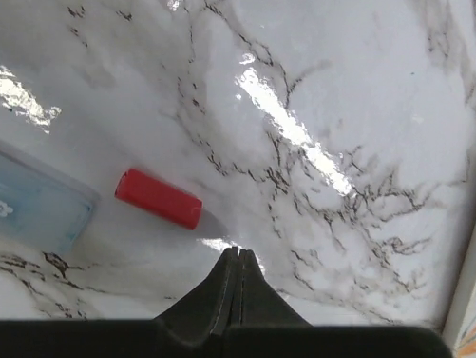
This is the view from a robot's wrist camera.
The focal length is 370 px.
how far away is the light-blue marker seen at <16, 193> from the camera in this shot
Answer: 11.4 centimetres
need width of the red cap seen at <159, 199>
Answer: 1.1 centimetres
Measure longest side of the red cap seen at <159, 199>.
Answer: 3.1 centimetres
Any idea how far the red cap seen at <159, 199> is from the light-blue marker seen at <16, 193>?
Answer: 4.4 centimetres
